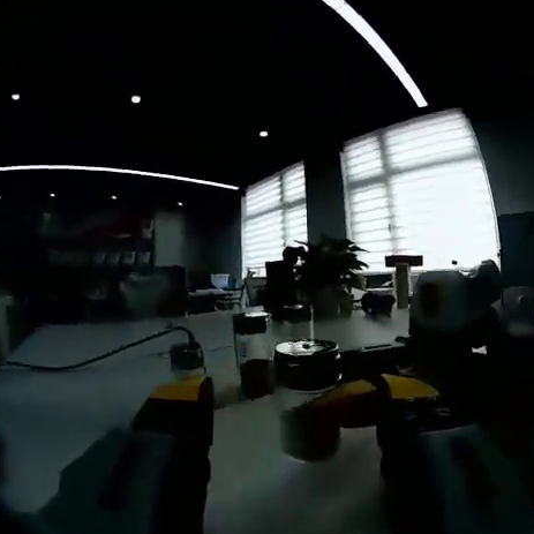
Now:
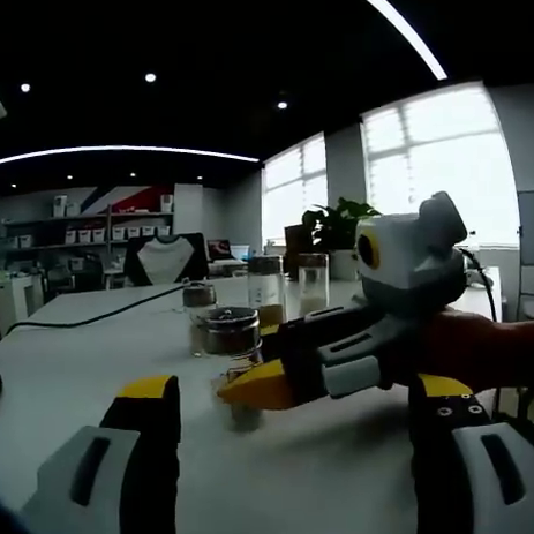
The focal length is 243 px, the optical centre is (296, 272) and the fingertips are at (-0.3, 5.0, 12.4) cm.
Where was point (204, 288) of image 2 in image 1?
[192, 352]
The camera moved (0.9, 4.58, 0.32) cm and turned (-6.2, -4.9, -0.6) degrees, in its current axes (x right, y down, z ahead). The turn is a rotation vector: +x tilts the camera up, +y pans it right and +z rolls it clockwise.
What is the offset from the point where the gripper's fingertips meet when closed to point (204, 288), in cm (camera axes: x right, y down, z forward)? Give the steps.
Same point in image 1: (192, 352)
Lens distortion: too large to triangulate
Depth ≈ 28.5 cm
Right of the camera ≈ -11.4 cm
Down from the camera ≈ 2.0 cm
Offset = (right, down, depth) - fingertips = (-11.4, 2.0, 28.5) - (-0.3, 5.0, 12.4) = (-11.1, -3.0, 16.1) cm
Would the fingertips close on that exact spot? no
